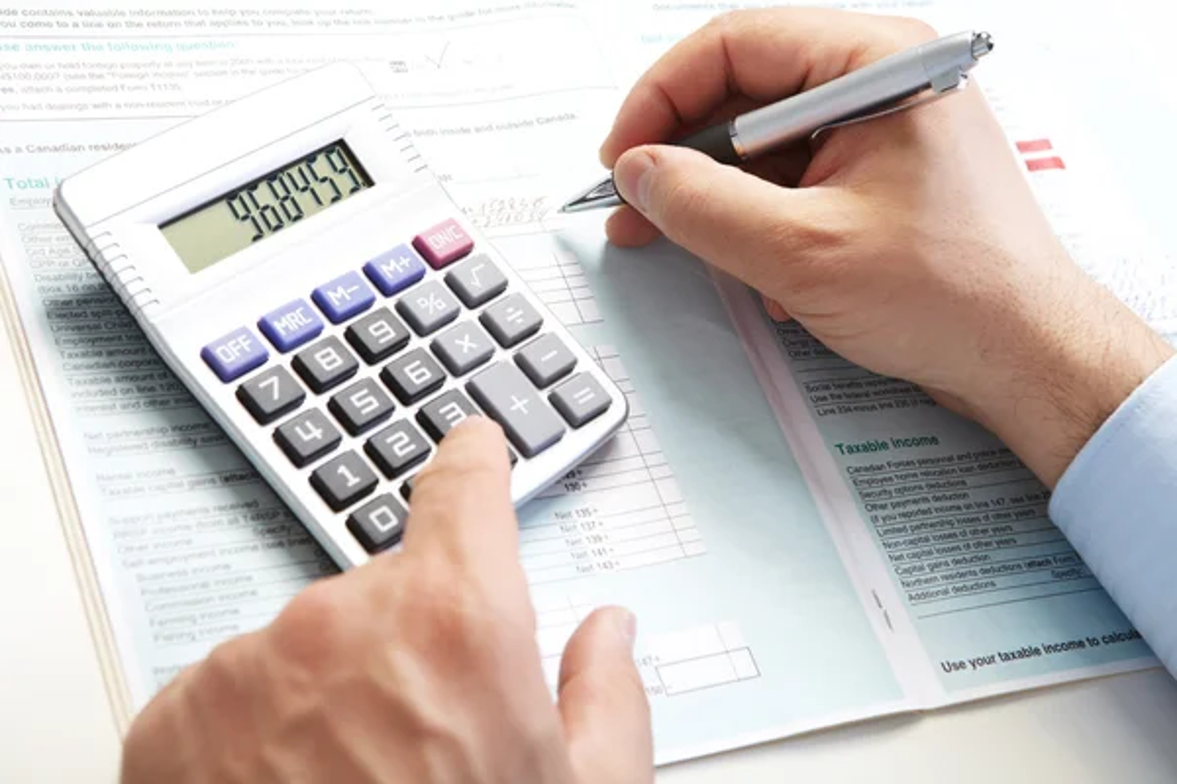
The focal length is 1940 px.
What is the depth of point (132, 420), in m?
0.45
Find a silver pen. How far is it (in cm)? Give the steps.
Pixel: (826, 106)
Edge pixels: (560, 208), (991, 44)
Apparent size = √((991 − 560)² + (208 − 44)²) = 461 px
Real size ≈ 11.9 cm
Depth = focal length × real size / apparent size = 1940 × 11.9 / 461 = 50.1 cm
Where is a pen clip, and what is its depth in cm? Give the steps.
Pixel: (936, 93)
Edge pixels: (811, 138), (968, 79)
Apparent size = √((968 − 811)² + (138 − 79)²) = 168 px
Real size ≈ 4.2 cm
Depth = focal length × real size / apparent size = 1940 × 4.2 / 168 = 48.5 cm
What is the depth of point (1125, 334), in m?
0.50
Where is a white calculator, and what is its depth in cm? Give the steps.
Pixel: (334, 302)
Edge pixels: (130, 149), (554, 479)
Apparent size = √((554 − 130)² + (479 − 149)²) = 537 px
Real size ≈ 12.8 cm
Depth = focal length × real size / apparent size = 1940 × 12.8 / 537 = 46.2 cm
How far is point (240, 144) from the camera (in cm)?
47.7
